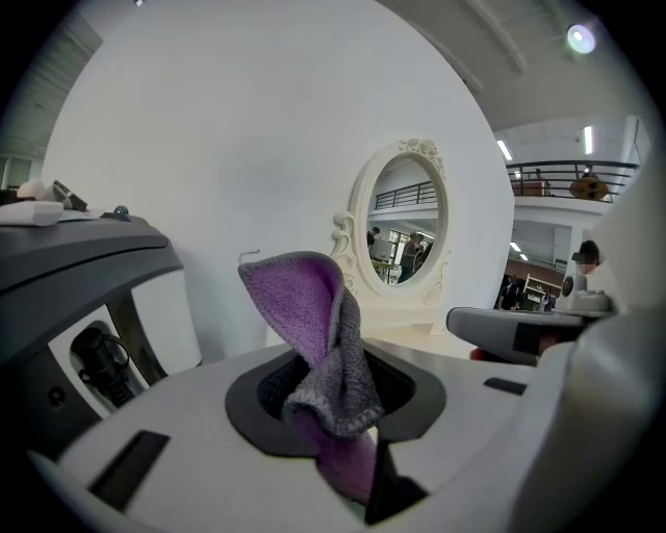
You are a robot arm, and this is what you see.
**Report the point-to-point distance between the spot at pixel (454, 343) and the purple cloth at (309, 312).
A) 412.1 cm B) 86.8 cm C) 189.1 cm**
B

**Report the point-to-point distance between the spot at pixel (378, 224) and the spot at pixel (215, 230).
A) 57.4 cm B) 91.0 cm**
A

**Report the point-to-point distance between the spot at pixel (395, 150) and the spot at pixel (350, 254).
A) 12.1 cm B) 23.1 cm C) 44.1 cm**
C

**Report the point-to-point distance between the spot at pixel (207, 183) and the spot at pixel (367, 173).
A) 52.0 cm B) 86.4 cm C) 143.6 cm D) 238.7 cm**
A

**What is the distance between the camera and the purple cloth at (309, 312)?
A) 8.3 cm B) 5.7 cm**
A

**How far off is the spot at pixel (367, 173) from whoever took this picture?
A) 49.3 cm B) 79.1 cm C) 30.7 cm**
A

**Looking at this photo, what's the depth of the spot at pixel (207, 183)?
A) 37.2 cm B) 25.6 cm**
A

